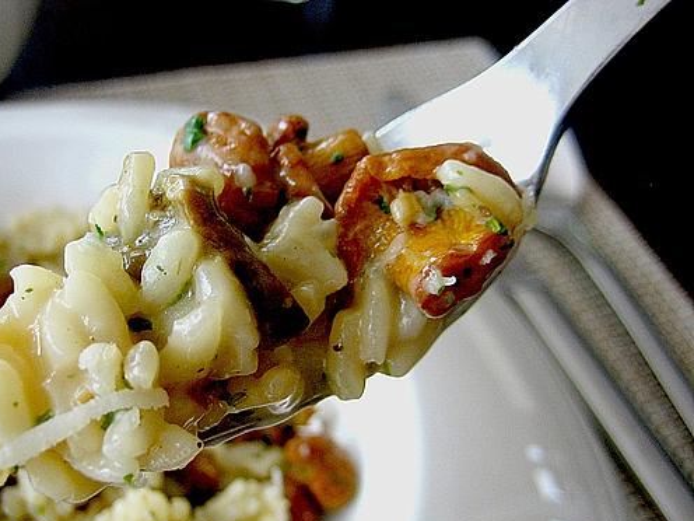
What's the overall length of the browned mushroom slice at (244,265)?
=> 0.8 inches
What depth does the camera see the browned mushroom slice at (244,265) at?
=> 6.6 inches
